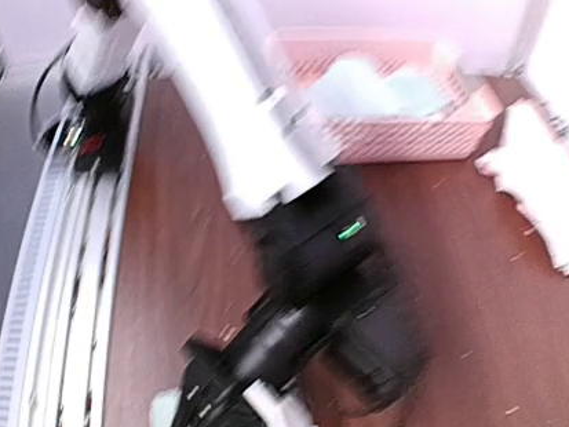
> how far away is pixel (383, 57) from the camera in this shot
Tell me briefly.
703 mm from the camera.
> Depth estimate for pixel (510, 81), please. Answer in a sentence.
That's 795 mm.
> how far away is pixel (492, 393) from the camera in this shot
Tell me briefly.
Maybe 426 mm.
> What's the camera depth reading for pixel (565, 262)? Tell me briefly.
Roughly 521 mm.
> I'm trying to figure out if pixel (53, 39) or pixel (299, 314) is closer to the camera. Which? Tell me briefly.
pixel (299, 314)
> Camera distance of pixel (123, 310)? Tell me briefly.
Looks like 466 mm.
